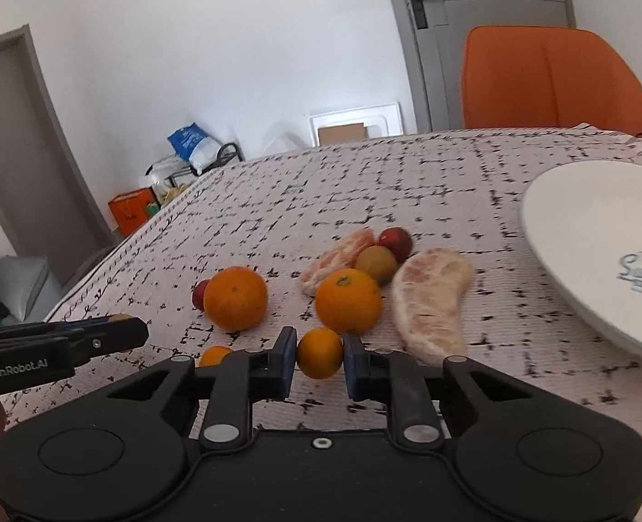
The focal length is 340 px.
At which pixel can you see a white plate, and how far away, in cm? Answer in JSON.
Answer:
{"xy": [587, 227], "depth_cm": 18.9}

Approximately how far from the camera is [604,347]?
129mm

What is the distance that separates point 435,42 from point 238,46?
0.996m

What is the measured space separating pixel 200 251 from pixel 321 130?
150.0 cm

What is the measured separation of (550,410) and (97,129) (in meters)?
2.791

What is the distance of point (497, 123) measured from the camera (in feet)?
1.764

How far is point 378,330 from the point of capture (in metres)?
0.191

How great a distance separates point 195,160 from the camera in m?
1.745

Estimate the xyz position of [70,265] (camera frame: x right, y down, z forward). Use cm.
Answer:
(-194.9, 4.5, 212.0)

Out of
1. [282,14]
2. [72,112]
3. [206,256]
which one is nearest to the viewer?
[206,256]

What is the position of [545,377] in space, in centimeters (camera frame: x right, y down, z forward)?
(10.9, 5.7, 13.2)

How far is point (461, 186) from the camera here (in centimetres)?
28.7

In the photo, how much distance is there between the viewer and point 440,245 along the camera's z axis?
234mm

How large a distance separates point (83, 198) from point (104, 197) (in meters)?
0.191

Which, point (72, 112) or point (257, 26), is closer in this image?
point (257, 26)

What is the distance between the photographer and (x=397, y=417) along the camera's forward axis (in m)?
0.063

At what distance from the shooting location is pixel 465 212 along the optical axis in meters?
0.257

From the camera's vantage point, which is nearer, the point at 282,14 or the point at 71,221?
the point at 282,14
